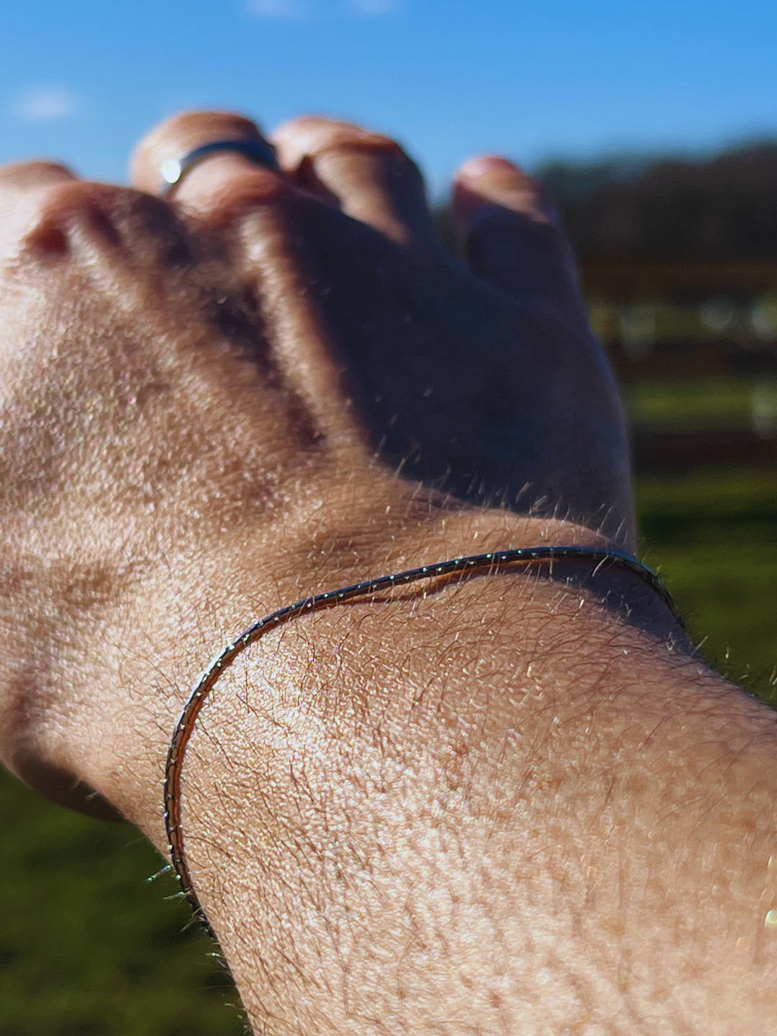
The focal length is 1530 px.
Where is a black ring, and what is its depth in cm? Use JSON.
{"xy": [214, 147], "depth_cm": 25.1}
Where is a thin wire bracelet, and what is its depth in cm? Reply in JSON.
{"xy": [329, 601], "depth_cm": 18.0}
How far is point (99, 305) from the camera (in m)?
0.215
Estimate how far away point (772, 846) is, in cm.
14.9
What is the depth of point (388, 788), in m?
0.165
